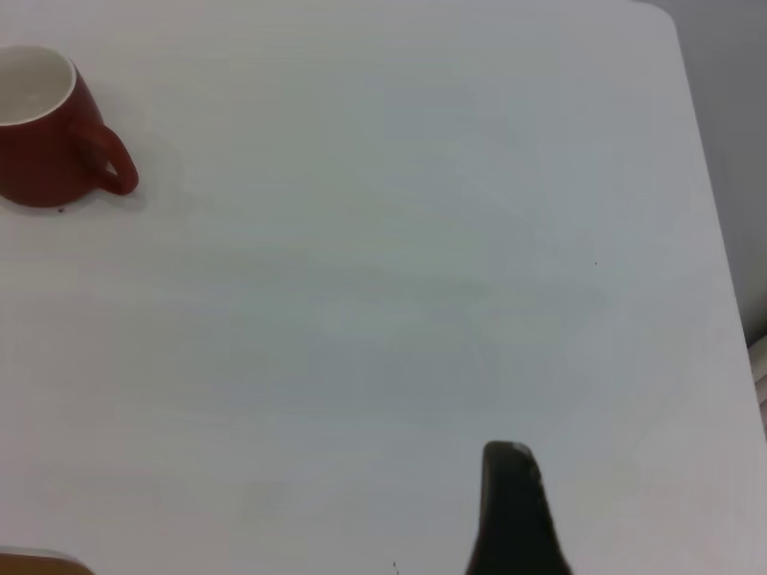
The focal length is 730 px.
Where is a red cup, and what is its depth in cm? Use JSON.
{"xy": [43, 126], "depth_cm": 47.8}
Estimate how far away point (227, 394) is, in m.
0.487
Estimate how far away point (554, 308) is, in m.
0.539
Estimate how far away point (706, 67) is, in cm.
72.8
